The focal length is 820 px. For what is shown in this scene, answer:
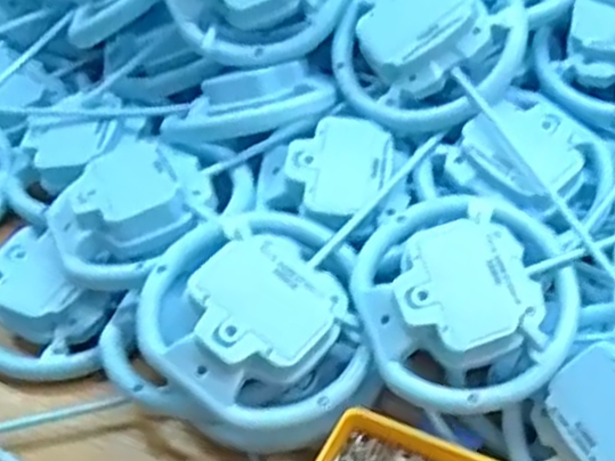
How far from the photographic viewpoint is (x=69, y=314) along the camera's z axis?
17.80 inches

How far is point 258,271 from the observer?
373 millimetres

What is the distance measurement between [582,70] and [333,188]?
158 millimetres

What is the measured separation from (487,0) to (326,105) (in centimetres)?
10.7

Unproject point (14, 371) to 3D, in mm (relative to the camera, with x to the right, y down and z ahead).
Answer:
(-143, 72, 447)

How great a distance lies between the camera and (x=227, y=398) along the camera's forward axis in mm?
359

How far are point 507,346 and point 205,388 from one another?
0.131m

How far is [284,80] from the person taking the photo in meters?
0.469

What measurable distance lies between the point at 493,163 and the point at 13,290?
253 millimetres

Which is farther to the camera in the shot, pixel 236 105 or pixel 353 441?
pixel 236 105

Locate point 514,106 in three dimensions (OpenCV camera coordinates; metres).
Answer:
(0.108, -0.065, 0.424)

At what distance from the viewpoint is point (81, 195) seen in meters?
0.434

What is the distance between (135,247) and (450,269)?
0.157m

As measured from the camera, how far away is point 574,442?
13.33 inches

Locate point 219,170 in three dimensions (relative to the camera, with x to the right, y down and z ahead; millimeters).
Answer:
(-43, -30, 453)

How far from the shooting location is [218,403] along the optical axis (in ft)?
1.178

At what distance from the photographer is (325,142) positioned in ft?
1.439

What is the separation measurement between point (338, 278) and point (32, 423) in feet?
0.529

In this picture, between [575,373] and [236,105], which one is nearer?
[575,373]

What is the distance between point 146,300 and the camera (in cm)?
38.7
